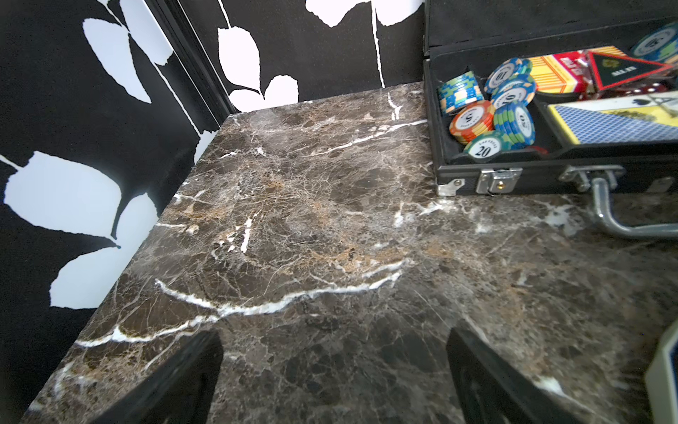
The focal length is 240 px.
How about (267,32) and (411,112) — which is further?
(267,32)

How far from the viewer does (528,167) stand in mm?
173

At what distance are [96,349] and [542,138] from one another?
0.412 meters

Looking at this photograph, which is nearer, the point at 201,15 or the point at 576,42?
the point at 576,42

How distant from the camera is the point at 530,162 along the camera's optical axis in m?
0.173

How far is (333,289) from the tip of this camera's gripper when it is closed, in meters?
0.088

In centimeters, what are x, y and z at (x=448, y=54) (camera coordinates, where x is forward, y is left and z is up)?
(30.2, -14.8, 18.0)

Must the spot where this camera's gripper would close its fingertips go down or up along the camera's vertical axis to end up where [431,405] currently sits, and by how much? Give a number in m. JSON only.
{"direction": "down", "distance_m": 0.051}

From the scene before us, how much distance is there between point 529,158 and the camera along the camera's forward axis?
7.03 inches

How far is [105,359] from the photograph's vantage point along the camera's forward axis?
0.618ft

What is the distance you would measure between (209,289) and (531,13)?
1.460ft

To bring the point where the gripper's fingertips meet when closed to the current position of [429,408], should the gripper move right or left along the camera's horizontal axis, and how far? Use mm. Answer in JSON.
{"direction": "right", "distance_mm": 52}

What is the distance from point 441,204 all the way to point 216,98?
42.4 centimetres

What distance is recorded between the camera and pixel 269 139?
0.345m

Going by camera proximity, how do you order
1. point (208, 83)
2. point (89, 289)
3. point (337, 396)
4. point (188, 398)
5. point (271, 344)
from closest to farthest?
1. point (188, 398)
2. point (337, 396)
3. point (271, 344)
4. point (89, 289)
5. point (208, 83)

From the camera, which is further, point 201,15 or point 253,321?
point 201,15

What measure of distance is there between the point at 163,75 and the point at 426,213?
411 millimetres

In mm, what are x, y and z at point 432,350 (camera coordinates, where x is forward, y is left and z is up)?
(144, -61, -83)

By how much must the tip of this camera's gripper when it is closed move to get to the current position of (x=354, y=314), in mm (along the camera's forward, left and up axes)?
(73, -15, -22)

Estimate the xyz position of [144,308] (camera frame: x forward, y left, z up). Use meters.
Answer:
(0.211, 0.168, -0.086)

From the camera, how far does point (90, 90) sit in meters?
0.266

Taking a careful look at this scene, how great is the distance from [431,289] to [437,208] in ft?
0.230

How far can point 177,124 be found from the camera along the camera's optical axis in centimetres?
37.3

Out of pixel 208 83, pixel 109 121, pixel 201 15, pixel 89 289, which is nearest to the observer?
pixel 89 289

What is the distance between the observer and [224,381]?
6.29 inches

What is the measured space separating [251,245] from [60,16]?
11.75 inches

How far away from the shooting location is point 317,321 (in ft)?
0.561
